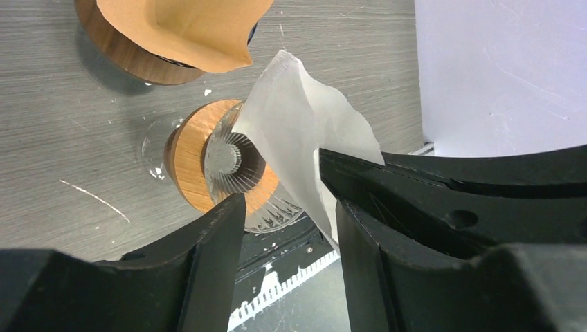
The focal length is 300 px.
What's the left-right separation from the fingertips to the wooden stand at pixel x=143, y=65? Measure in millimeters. Left: 100 mm
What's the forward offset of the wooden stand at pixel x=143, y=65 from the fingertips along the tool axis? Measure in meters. 0.102 m
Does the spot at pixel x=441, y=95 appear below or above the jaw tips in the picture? Above
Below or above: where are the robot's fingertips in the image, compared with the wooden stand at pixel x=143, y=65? Below
